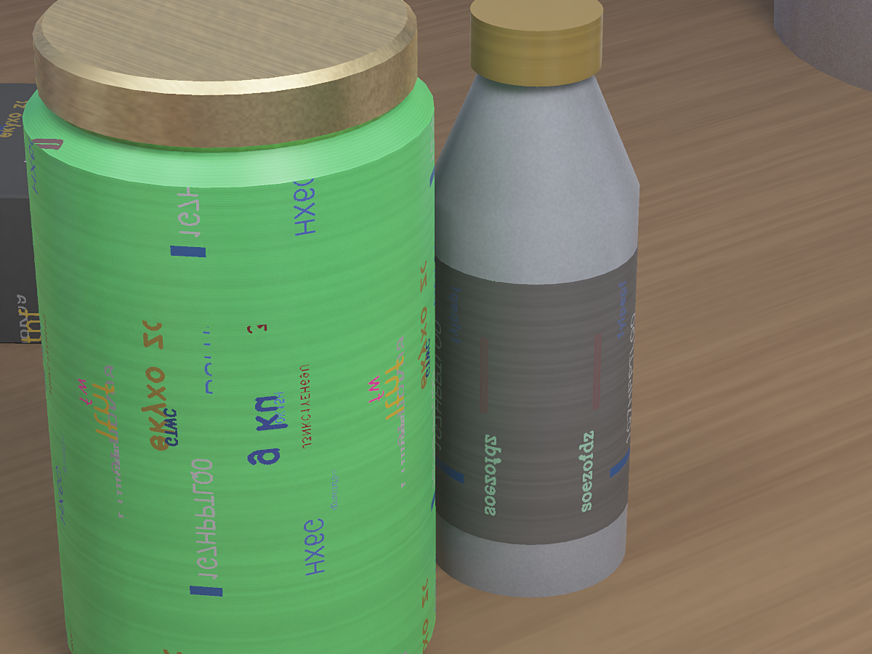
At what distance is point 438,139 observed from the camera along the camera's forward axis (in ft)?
2.775

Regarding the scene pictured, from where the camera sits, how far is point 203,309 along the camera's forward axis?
48.4 cm

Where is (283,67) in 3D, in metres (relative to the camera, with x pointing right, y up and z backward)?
(-0.030, 0.051, -0.475)

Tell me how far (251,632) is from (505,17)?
14.7 cm

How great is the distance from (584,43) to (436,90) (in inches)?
13.95

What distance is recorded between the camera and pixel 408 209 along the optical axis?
19.64 inches

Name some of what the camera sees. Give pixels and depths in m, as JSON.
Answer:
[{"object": "jar", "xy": [237, 323], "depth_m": 0.486}]

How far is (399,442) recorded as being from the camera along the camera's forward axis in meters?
0.519

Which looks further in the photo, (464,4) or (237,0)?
(464,4)

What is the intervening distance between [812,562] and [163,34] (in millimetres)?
218

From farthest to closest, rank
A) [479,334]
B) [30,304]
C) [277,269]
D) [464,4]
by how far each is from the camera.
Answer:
1. [464,4]
2. [30,304]
3. [479,334]
4. [277,269]

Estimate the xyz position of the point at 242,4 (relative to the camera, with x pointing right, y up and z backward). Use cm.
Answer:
(-4.1, 6.8, -50.8)

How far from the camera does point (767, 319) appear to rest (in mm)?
720

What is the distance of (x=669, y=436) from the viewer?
65.7 cm

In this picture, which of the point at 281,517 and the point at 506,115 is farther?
the point at 506,115

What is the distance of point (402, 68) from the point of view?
0.491 metres

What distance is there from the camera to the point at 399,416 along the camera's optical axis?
516 mm

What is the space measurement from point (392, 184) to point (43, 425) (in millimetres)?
206
